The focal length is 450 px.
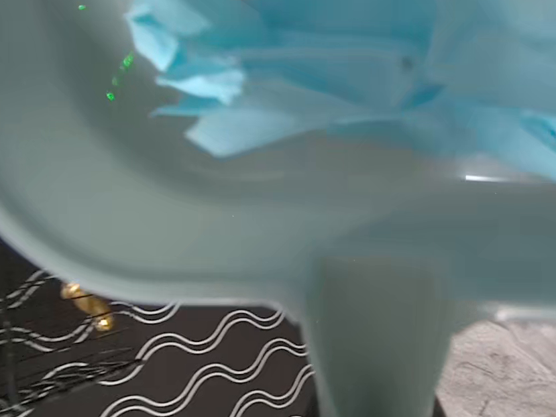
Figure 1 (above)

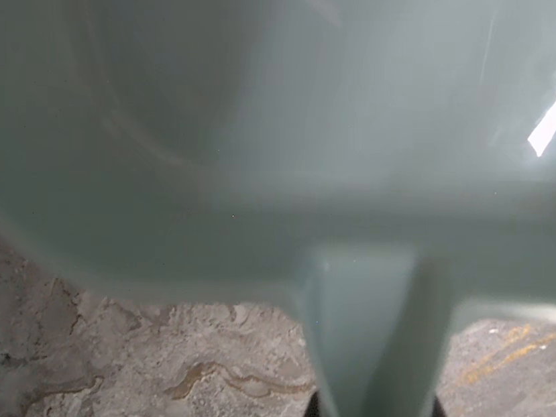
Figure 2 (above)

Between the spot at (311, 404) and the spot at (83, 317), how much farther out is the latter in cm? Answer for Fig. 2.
Approx. 12.0 cm.

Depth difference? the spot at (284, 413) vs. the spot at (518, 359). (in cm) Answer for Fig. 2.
Approx. 4.6 cm.

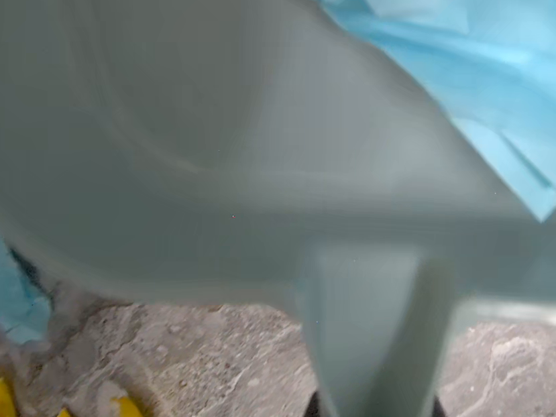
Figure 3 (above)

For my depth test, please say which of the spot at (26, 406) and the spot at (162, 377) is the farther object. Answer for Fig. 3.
The spot at (26, 406).

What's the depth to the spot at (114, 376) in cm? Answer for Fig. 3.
Approx. 29.1 cm.

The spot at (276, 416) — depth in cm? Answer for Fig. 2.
Approx. 20.4 cm.

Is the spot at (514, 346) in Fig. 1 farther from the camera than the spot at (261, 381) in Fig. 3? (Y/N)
Y.

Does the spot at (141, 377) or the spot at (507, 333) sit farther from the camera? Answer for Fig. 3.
The spot at (141, 377).

